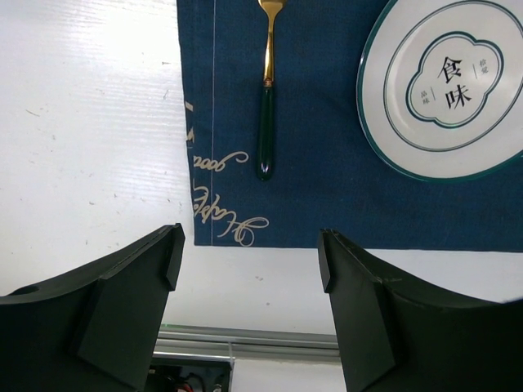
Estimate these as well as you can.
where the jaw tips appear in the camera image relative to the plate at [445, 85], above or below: Below
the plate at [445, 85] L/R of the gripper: Right
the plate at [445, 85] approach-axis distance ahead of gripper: 159mm
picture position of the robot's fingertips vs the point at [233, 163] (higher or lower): Lower
